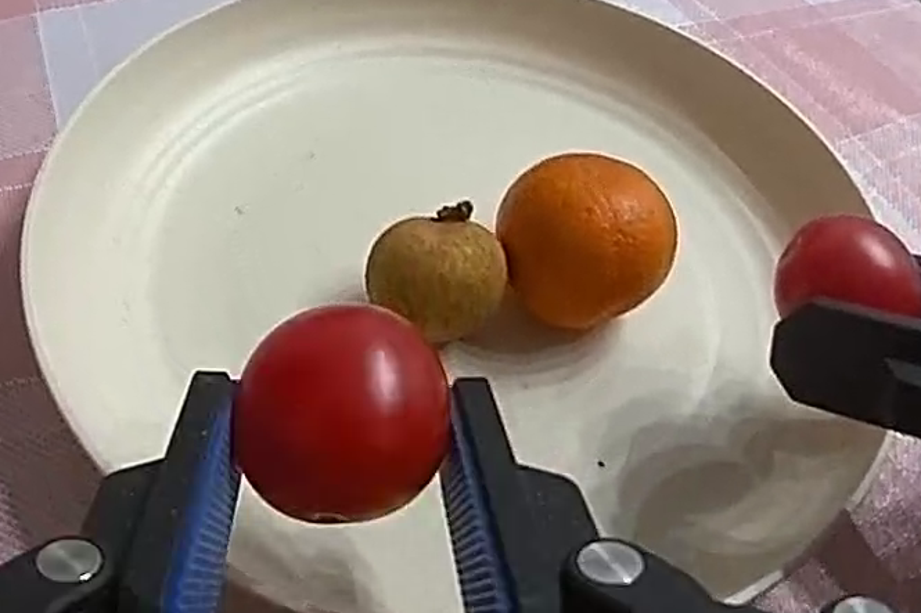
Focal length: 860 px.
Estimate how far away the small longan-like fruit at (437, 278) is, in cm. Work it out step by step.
Actual size ≈ 3.0 cm
Edge pixels: (417, 215), (457, 341)
Apparent size = √((457 − 417)² + (341 − 215)²) = 132 px
Distance = focal length × actual size ÷ apparent size = 860 × 3.0 ÷ 132 = 19.5 cm
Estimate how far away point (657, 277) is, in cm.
19.6
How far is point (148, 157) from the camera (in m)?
0.235
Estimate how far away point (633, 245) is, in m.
0.192
